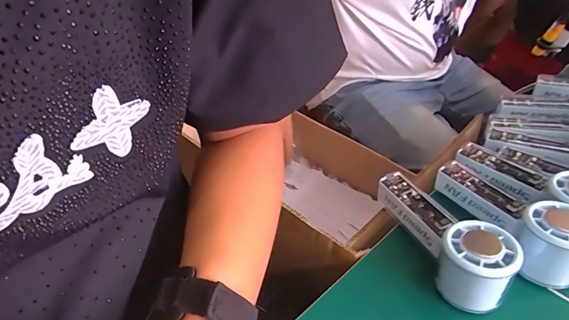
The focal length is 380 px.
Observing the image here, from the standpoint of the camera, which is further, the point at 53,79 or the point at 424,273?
the point at 424,273

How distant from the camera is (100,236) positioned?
0.773 feet

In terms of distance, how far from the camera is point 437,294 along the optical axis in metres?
0.34

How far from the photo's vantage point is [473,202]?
398 millimetres

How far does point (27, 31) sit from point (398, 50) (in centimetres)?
81.4

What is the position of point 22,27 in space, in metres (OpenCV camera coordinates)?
(-0.093, -0.047, 0.133)

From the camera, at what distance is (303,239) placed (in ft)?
1.38

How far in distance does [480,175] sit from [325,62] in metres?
0.25

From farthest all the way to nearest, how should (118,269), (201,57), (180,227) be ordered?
1. (180,227)
2. (118,269)
3. (201,57)

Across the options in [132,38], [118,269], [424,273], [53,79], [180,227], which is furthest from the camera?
[424,273]

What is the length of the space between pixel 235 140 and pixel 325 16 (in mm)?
114

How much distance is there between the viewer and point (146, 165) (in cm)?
21.2

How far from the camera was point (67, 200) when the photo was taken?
0.19 m

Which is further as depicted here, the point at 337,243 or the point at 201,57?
the point at 337,243

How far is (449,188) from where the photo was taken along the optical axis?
1.370 feet

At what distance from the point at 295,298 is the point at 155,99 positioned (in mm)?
348

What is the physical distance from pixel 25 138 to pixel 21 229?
5.3 centimetres

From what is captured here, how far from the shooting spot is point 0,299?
0.22 metres

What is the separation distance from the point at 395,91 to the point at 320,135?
20.5 centimetres

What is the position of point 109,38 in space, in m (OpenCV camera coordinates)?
(-0.075, -0.052, 0.160)

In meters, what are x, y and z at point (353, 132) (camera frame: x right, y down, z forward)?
(0.155, -0.062, 0.860)

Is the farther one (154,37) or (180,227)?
(180,227)

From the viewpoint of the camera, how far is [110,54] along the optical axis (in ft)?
0.54
